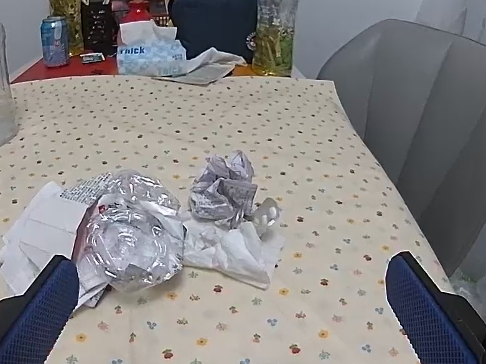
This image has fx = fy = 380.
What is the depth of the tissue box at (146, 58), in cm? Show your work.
True size ≈ 13.7 cm
Opposite edges: (116, 58), (185, 58)
Size in pixels = 185 - 116 = 69 px
Depth = focal length · true size / size in pixels = 380 · 13.7 / 69 = 75.4 cm
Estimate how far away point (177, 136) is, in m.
0.53
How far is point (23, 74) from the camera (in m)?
0.79
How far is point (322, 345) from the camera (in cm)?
24.7
